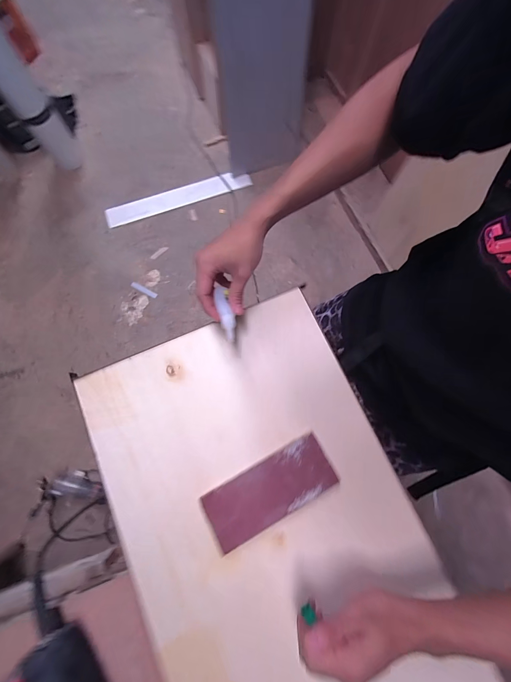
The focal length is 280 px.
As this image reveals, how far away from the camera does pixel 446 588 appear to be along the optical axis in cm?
36.7

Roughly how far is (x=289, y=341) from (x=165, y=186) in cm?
147.7

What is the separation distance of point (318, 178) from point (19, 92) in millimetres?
1833

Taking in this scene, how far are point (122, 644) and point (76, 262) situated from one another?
1484 mm

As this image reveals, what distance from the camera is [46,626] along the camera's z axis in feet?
1.148

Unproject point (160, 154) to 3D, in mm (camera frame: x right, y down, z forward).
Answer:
(-521, -1018, 1549)

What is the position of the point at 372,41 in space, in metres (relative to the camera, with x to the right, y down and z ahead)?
(0.524, -1.340, 1.269)

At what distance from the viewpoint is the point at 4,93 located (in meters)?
1.285

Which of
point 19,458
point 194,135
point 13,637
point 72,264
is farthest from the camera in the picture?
point 194,135

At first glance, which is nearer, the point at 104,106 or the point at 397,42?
the point at 397,42

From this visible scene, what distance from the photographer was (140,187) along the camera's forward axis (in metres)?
1.508

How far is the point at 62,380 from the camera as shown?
1.269 meters

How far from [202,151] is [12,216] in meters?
1.042

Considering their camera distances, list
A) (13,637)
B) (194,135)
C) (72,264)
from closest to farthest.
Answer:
(13,637) < (72,264) < (194,135)

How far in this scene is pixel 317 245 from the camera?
4.716 feet

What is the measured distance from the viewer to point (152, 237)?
1452 mm

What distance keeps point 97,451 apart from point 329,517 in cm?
33.6

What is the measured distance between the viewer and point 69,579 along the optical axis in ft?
1.541

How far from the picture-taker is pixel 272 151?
6.174 ft

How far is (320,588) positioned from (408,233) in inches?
49.61

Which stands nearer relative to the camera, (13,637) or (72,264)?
(13,637)

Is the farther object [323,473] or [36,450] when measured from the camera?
[36,450]

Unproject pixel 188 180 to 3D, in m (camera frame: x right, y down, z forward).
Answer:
(-0.373, -0.889, 1.575)
